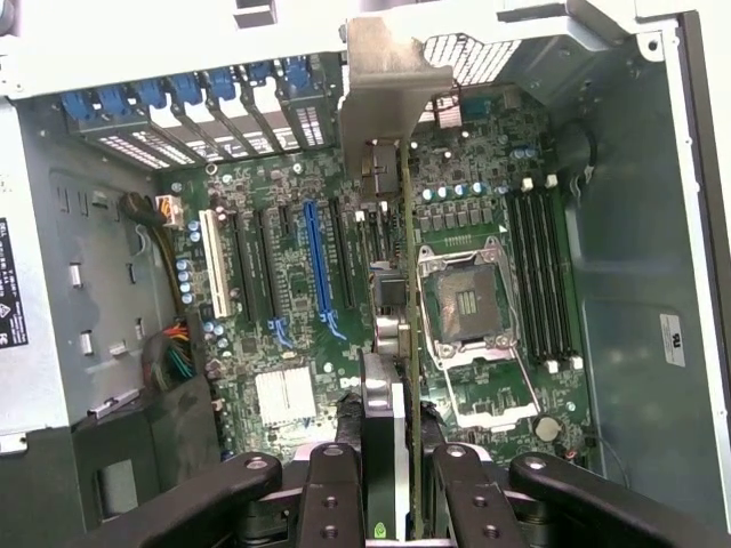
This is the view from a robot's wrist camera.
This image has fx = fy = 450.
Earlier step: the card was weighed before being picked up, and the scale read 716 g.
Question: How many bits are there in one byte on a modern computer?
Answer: There are eight bits in one byte.

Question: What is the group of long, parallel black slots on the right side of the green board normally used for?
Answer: They hold the computer's memory modules.

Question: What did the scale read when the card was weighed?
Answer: The scale read 716 g.

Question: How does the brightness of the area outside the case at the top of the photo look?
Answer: It is so bright that it looks washed out to nearly plain white.

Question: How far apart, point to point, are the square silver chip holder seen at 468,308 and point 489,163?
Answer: 12.0 cm

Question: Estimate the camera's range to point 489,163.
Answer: 36.9 cm

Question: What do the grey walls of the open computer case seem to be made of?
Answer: Sheet metal

